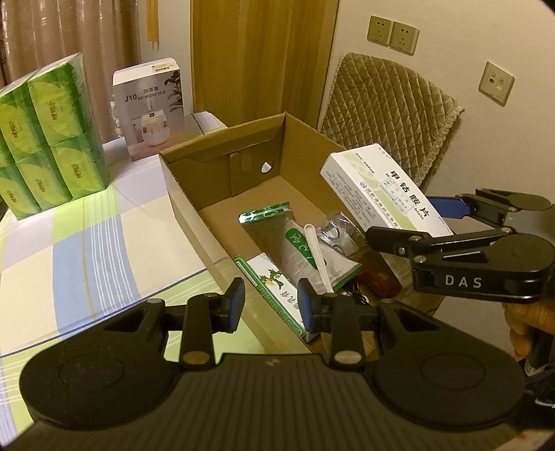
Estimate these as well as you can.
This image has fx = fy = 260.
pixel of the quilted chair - <389, 111>
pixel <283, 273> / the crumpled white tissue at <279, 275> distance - can't see any crumpled white tissue
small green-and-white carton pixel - <278, 291>
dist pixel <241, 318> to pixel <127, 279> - 0.170m
